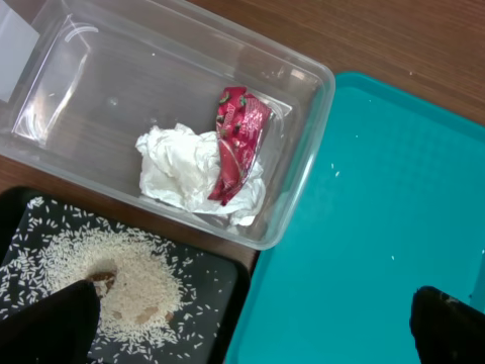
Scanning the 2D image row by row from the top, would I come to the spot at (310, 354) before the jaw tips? no
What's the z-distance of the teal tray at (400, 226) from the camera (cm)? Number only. 42
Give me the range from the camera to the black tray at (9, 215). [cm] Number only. 35
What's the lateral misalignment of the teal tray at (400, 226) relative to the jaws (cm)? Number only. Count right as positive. 18
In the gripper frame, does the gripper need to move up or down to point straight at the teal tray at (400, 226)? down
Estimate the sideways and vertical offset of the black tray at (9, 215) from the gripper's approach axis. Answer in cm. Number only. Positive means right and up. (-27, -11)
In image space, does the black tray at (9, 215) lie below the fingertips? no
